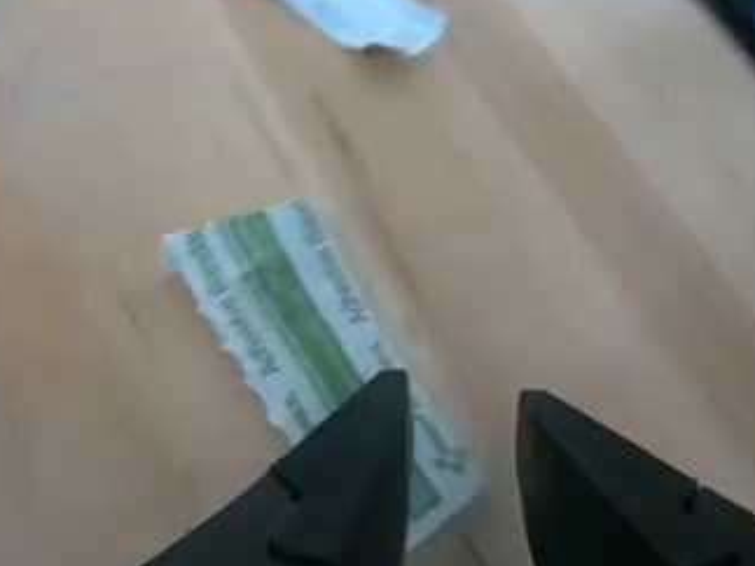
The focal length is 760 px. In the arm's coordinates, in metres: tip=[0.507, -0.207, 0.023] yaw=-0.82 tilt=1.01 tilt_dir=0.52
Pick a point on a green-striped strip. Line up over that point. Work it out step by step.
Green-striped strip: pixel (312, 337)
Spot straight below the gripper: (444, 430)
Offset right in the image ≈ -0.022 m
Offset up in the image ≈ 0.011 m
Image right, in the arm's axes = (cos(yaw), sin(yaw)) = (cos(-0.82), sin(-0.82)) = (0.682, -0.731)
Image up, in the arm's axes = (-sin(yaw), cos(yaw)) = (0.731, 0.682)
Move = offset right * image right + offset up * image up = -0.022 * (0.682, -0.731) + 0.011 * (0.731, 0.682) = (-0.007, 0.024) m
Goal = tip + move = (0.507, -0.207) + (-0.007, 0.024) = (0.500, -0.183) m
Distance to move = sqrt((-0.007)^2 + 0.024^2) = 0.025 m
Lined up before moving (within 0.02 m)? 0.025 >= 0.02, so no
